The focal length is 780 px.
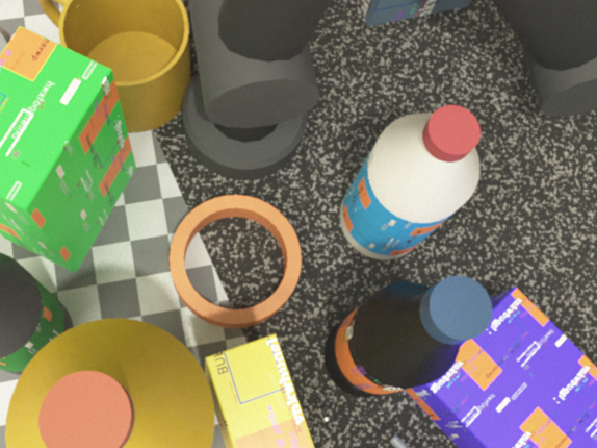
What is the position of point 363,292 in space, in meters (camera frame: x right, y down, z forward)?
(0.050, 0.052, 0.600)

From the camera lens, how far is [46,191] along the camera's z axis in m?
0.430

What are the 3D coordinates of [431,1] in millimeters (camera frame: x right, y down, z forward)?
(111, -186, 648)

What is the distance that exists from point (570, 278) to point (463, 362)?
0.146 m

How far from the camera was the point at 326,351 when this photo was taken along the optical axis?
1.887ft

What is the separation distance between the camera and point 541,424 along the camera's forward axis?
20.77 inches

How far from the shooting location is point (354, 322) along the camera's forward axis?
475mm

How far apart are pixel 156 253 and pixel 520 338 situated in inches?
10.62

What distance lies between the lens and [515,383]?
0.533m

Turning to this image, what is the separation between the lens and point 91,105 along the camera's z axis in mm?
435

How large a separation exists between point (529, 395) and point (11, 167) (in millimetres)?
361

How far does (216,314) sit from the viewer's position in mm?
559

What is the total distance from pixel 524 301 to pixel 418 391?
97mm

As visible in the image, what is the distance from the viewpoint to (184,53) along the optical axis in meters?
0.548
